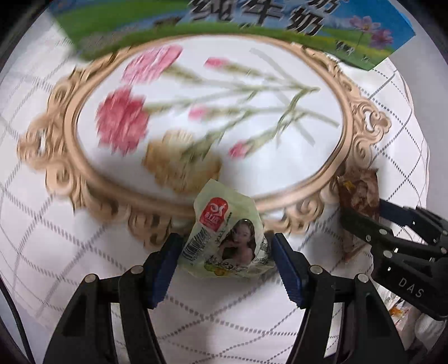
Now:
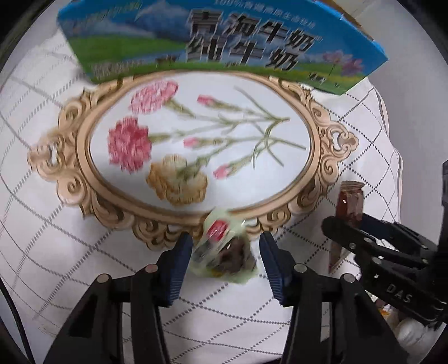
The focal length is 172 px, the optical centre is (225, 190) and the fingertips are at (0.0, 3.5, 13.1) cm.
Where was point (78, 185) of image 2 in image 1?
[67, 173]
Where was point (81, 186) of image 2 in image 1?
[70, 174]
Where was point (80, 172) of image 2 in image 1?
[68, 158]
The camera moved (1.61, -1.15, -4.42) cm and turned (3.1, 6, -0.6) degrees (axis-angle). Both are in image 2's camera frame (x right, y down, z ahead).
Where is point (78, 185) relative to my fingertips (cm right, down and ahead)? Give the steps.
In image 1: (67, 173)
Lens distortion: large, but it has little effect on this depth
Corrected for the turn = (67, 173) rotated by (-3.1, -6, 0.6) degrees = (31, 179)
Shift in x = 31 - 78 = -47 px
Pixels from centre = 31 - 225 = -194 px
Depth = (focal length * move right - pixels from centre * move ahead) / shift = (172 * 1.61 - (-194) * (-4.42)) / (-47) = (276.92 - 857.48) / (-47) = -580.56 / (-47) = 12.4 cm
Right of the camera ≈ -14.6 cm
Down from the camera ≈ -0.5 cm
Offset = (right, down, depth) - fingertips = (-14.6, -0.5, 12.4) - (0.0, 3.5, 13.1) = (-14.6, -4.0, -0.7) cm
Between the fingers? no
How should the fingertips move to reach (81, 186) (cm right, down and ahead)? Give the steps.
In image 1: (70, 174)
Lens distortion: large, but it has little effect on this depth
Corrected for the turn = (70, 174) rotated by (-3.1, -6, 0.6) degrees = (35, 180)
Shift in x = 35 - 81 = -46 px
Pixels from centre = 35 - 225 = -190 px
Depth = (focal length * move right - pixels from centre * move ahead) / shift = (172 * 1.61 - (-190) * (-4.42)) / (-46) = (276.92 - 839.8) / (-46) = -562.88 / (-46) = 12.2 cm
Right of the camera ≈ -13.8 cm
Down from the camera ≈ -0.4 cm
Offset = (right, down, depth) - fingertips = (-13.8, -0.4, 12.2) - (0.0, 3.5, 13.1) = (-13.8, -3.9, -0.9) cm
Between the fingers? no
